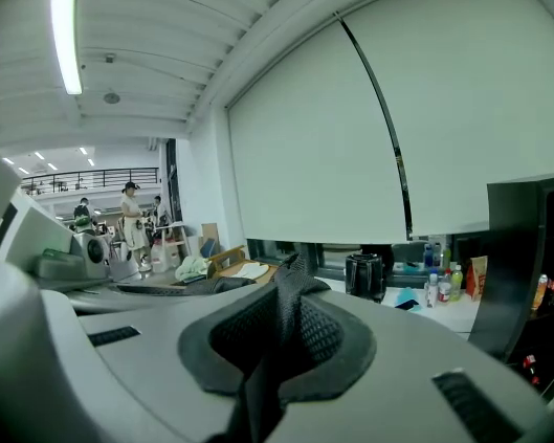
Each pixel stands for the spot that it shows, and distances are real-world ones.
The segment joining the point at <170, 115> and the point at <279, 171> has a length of 2.25 metres.
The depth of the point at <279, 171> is 1.36 metres.
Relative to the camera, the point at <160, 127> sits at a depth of 2.06 metres.
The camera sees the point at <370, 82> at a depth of 0.68 metres.
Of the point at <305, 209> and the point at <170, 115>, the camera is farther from the point at <170, 115>.
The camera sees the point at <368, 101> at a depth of 0.73 metres.
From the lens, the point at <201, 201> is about 2.30 metres away.
